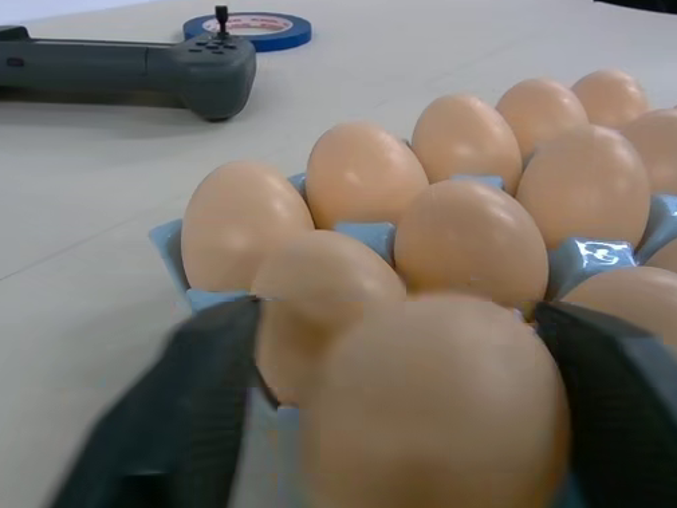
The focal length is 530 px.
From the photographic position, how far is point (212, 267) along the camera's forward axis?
0.146 meters

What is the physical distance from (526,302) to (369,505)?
7.3 centimetres

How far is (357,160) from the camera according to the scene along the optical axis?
0.160m

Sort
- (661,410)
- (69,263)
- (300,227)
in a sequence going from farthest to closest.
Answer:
(69,263) → (300,227) → (661,410)

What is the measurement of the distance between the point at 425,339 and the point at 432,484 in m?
0.020

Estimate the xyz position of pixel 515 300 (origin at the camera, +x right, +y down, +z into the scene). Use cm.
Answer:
(4.2, 1.1, 12.4)

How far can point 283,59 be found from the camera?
45.7 cm

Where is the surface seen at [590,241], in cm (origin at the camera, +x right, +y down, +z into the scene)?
(6.9, -0.3, 14.2)

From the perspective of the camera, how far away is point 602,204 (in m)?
0.144

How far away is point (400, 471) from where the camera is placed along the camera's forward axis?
70 mm

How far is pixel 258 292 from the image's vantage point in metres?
0.120

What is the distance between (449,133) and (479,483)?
129mm

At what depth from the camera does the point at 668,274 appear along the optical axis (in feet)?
0.373

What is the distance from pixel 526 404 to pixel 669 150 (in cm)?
13.7

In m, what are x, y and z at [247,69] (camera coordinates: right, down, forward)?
(-0.056, -0.114, 0.334)

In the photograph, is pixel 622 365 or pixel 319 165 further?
pixel 319 165

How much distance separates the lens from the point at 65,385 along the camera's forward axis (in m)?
0.158

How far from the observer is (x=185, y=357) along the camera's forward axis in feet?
0.242

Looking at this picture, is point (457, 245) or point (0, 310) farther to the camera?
point (0, 310)

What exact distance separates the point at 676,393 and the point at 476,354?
2.6cm

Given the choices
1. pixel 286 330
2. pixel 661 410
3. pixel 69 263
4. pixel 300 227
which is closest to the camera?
pixel 661 410

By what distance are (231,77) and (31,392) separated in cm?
22.5

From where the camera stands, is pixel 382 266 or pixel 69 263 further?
pixel 69 263
